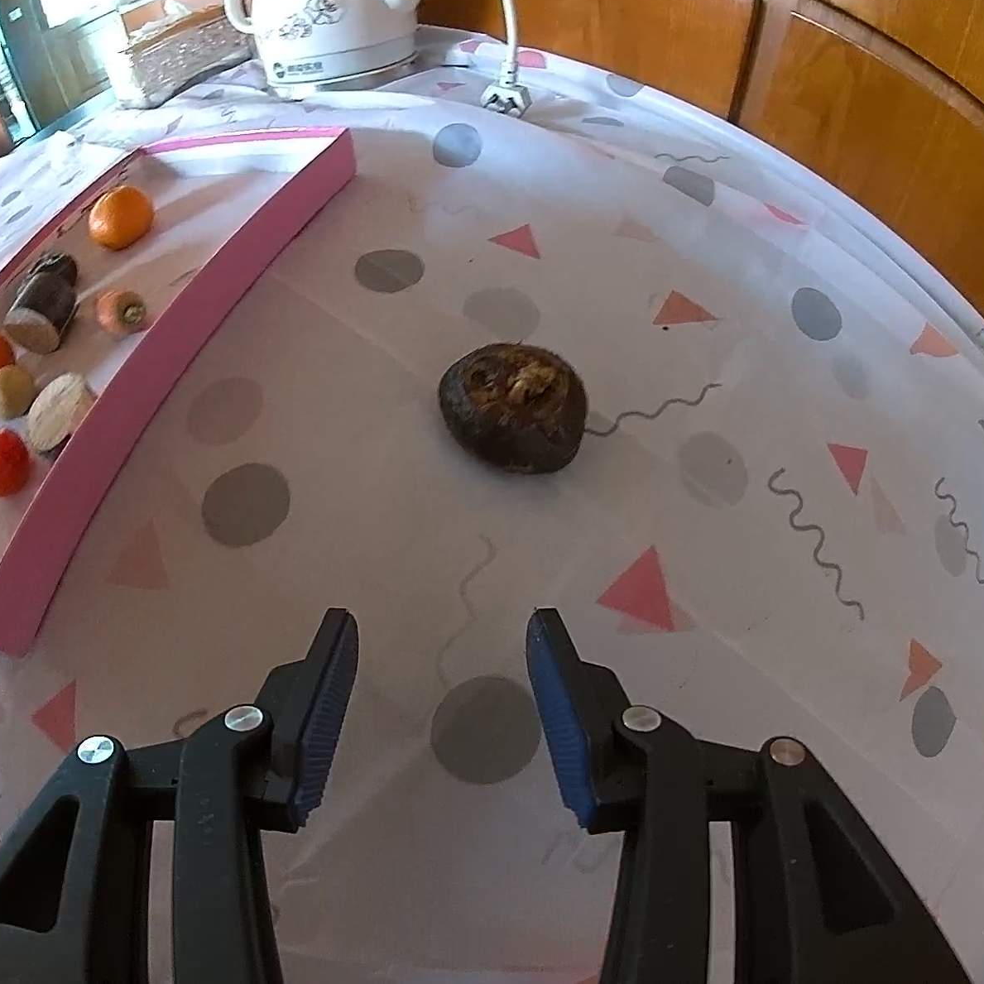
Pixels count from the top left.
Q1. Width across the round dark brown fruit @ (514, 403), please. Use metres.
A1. ~0.047 metres

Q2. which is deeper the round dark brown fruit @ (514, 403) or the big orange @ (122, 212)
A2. The big orange

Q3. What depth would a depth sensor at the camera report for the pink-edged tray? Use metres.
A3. ~0.251 metres

